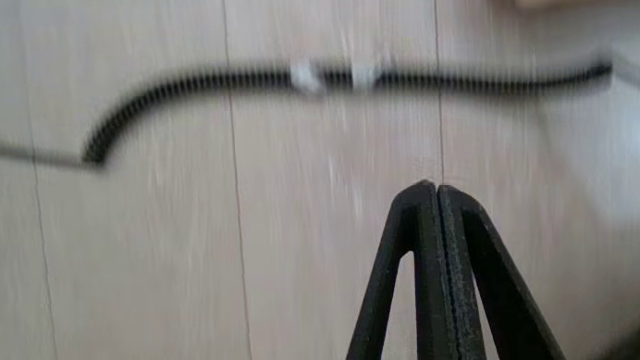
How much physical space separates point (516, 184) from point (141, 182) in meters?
0.40

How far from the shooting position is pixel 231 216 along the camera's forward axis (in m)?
0.65

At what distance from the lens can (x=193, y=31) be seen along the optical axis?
2.120 ft

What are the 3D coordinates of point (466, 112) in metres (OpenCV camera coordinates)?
(0.151, -0.069, 0.612)

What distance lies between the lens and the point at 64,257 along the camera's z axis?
2.226ft

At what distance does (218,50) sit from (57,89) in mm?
176

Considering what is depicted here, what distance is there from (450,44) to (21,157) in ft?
1.53

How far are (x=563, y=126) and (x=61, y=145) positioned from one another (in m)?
0.53

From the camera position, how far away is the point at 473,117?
612 millimetres

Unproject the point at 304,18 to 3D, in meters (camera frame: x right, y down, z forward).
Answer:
(-0.013, -0.162, 0.630)

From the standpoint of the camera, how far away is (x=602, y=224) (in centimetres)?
59.7

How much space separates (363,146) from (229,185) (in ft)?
0.48

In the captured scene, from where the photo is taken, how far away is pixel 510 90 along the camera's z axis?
0.60 metres

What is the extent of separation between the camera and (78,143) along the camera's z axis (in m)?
0.67

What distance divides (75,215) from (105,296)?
93 mm

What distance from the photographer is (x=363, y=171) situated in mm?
630

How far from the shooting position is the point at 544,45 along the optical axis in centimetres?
59.6

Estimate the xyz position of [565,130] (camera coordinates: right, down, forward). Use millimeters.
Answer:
(251, -51, 598)
